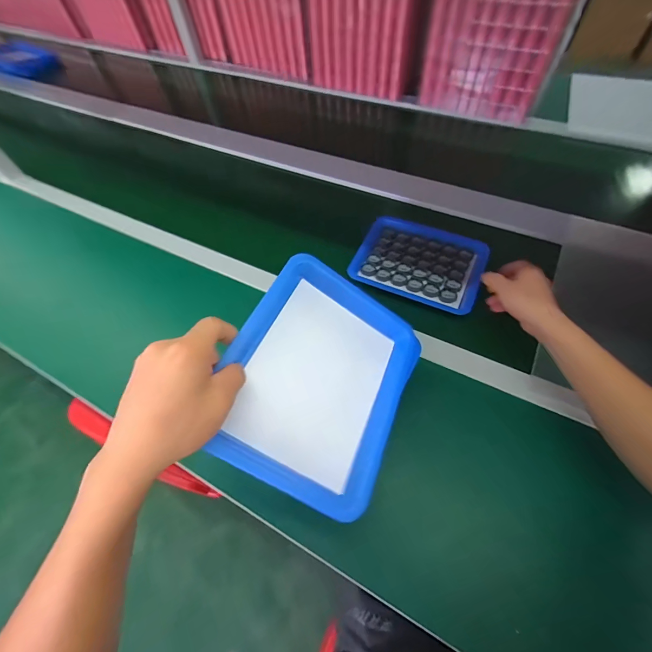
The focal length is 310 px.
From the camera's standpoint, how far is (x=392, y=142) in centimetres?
97.0

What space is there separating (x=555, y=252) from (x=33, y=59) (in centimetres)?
188.4

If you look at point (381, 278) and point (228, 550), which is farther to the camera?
point (228, 550)

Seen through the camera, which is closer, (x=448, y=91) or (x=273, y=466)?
(x=273, y=466)

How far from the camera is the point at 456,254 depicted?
0.576 metres

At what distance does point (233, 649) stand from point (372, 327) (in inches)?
41.64

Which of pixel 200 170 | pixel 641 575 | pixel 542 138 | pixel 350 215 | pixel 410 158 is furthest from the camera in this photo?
pixel 200 170

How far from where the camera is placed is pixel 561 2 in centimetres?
61.4

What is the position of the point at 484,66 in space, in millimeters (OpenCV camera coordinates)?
(383, -627, 753)

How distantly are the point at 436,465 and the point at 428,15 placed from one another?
0.984 meters

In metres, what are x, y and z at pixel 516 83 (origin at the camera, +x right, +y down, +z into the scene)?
(0.458, -0.583, 0.746)

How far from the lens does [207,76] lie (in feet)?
3.818

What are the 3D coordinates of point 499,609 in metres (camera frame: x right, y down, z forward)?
(0.188, 0.307, 0.337)

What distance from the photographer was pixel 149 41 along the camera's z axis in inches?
45.51

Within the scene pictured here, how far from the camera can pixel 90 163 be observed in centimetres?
114.7

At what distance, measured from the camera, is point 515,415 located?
427 mm

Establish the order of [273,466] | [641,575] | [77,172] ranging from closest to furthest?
[273,466] < [641,575] < [77,172]

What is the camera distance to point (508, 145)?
0.878 m

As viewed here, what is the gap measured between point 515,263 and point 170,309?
72.4 centimetres

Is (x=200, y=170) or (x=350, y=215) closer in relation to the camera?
(x=350, y=215)

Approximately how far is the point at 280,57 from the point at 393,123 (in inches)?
16.74

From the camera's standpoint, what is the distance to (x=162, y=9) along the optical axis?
1051 millimetres

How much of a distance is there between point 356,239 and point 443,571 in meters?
0.607
